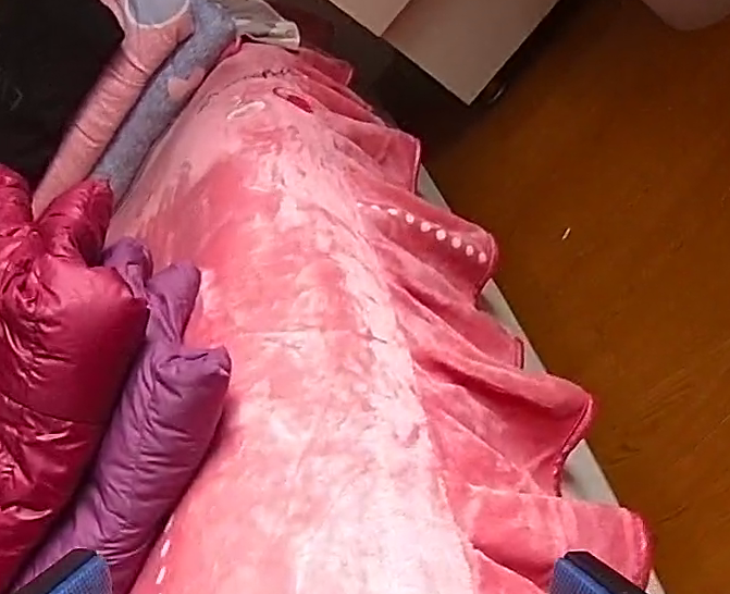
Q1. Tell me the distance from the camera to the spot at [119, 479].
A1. approximately 377 mm

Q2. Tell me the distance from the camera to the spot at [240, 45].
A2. approximately 1239 mm

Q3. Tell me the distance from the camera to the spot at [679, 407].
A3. approximately 759 mm

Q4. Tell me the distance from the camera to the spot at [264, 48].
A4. approximately 1240 mm

